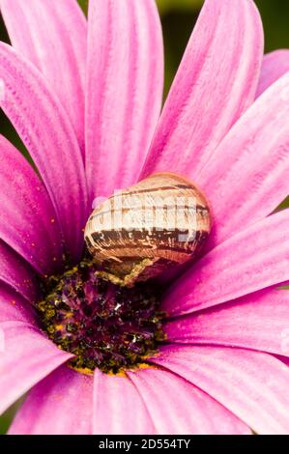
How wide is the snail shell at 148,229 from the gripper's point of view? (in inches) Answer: 0.5 inches
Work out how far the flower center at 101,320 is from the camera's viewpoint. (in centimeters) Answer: 12.7 centimeters
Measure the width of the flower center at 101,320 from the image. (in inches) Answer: 0.5 inches
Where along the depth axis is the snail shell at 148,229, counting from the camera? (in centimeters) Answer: 11.3 centimeters
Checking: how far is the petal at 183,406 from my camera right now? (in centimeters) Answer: 10.6 centimeters
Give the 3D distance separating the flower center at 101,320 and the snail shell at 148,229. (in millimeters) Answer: 18 millimeters
